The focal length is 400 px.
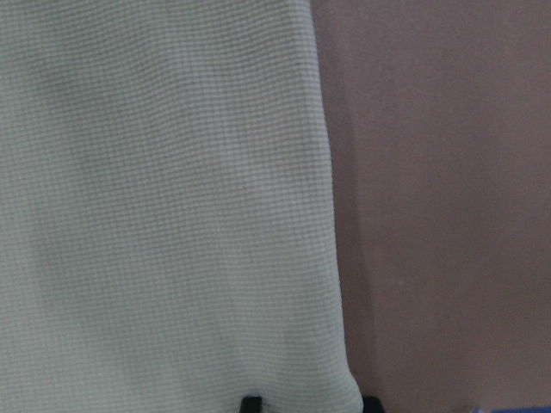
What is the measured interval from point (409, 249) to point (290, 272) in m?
0.045

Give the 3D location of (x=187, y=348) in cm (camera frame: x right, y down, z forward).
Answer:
(-3.2, 5.2, 14.4)

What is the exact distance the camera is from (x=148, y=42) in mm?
135

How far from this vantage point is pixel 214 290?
0.141m

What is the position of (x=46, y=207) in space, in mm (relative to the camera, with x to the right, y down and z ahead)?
(-82, 1, 142)

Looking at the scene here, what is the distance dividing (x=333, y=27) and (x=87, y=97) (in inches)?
3.54

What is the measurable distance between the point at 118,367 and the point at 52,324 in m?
0.029

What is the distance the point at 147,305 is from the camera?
14.3 cm

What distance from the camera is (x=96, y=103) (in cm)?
14.0

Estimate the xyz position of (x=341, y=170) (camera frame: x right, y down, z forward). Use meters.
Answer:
(0.023, -0.012, 0.143)

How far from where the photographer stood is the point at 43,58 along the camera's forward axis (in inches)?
5.47

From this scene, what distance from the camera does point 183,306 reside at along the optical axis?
14.3 centimetres

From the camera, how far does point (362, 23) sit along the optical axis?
14.0cm

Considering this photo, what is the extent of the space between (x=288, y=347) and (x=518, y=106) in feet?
0.382

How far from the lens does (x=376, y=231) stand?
14.4cm

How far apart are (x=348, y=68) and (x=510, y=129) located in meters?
0.061

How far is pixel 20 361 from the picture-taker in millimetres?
146

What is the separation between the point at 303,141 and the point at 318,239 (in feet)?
0.108
